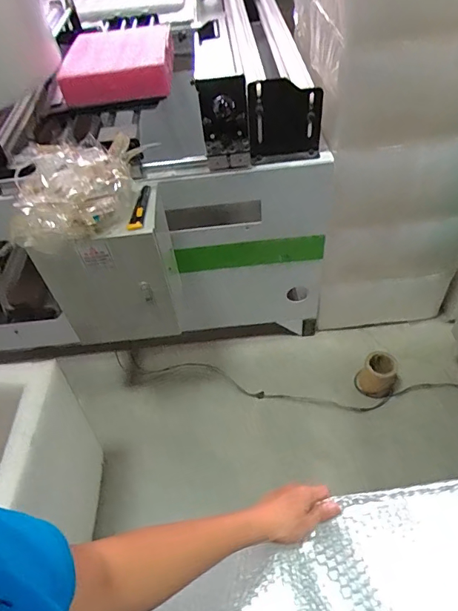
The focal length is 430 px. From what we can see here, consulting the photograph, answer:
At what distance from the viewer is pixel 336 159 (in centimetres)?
111.7

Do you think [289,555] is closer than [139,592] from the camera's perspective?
No

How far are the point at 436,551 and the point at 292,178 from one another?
89.5 centimetres

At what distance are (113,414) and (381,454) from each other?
895 millimetres

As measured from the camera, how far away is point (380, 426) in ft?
4.474

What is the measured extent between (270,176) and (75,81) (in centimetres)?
58.0

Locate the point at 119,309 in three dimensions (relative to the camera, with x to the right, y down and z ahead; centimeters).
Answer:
(-29.9, 1.1, 117.7)

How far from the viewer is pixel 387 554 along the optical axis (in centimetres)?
50.8

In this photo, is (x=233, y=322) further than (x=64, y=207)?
Yes

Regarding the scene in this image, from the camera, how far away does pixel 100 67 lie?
122.4cm

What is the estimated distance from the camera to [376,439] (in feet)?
4.388

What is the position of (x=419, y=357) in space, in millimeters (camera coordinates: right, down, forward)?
(702, 192, 1581)

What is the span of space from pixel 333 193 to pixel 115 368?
0.996 metres

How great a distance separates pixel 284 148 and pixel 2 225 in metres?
0.775

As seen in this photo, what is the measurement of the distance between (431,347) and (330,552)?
1.223 metres

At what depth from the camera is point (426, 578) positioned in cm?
48.2

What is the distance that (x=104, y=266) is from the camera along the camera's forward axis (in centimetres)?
105.6

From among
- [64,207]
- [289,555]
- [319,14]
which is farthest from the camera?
[319,14]

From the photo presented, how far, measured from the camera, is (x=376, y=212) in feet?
4.077

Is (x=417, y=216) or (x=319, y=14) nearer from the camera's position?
(x=319, y=14)

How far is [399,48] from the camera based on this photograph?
1.001 meters

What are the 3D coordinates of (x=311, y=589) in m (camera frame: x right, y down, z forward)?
(0.097, 0.333, 0.503)

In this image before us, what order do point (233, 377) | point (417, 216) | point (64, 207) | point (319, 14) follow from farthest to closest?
point (233, 377) > point (417, 216) > point (319, 14) > point (64, 207)
